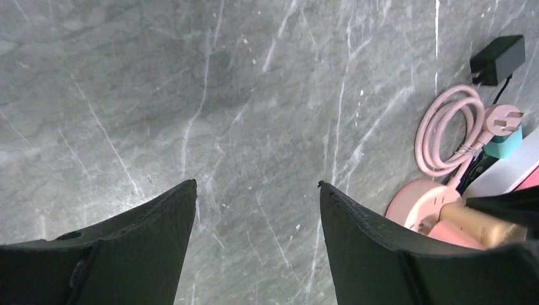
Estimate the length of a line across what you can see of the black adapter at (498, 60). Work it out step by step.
Actual size ~ 4.2 cm
Edges: (487, 45), (510, 75)
Size in pixels = sqrt((510 - 487)**2 + (75 - 45)**2) = 38 px
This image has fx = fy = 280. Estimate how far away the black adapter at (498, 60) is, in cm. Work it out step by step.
Depth = focal length * actual size / size in pixels = 280 * 4.2 / 38 = 30.9 cm
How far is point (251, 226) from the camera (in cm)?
25.4
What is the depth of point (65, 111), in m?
0.172
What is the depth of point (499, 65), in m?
0.293
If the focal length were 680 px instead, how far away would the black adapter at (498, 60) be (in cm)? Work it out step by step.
Depth = focal length * actual size / size in pixels = 680 * 4.2 / 38 = 75.2 cm
